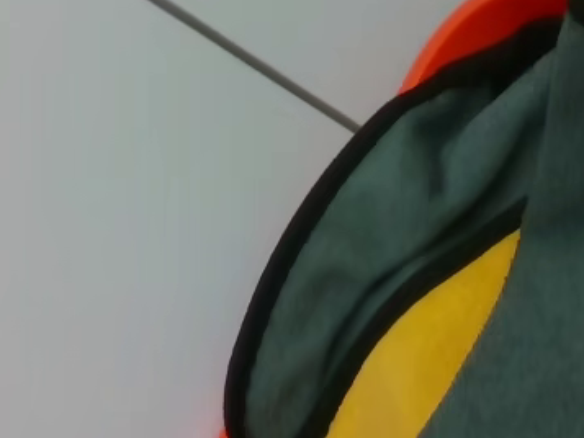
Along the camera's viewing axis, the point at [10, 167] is 34.2 centimetres out.
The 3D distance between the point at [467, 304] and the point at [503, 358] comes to 3.3 centimetres.
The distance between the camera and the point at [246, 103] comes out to 37.2 centimetres.
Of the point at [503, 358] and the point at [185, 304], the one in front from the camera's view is the point at [503, 358].
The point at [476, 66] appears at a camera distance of 36.6 centimetres.
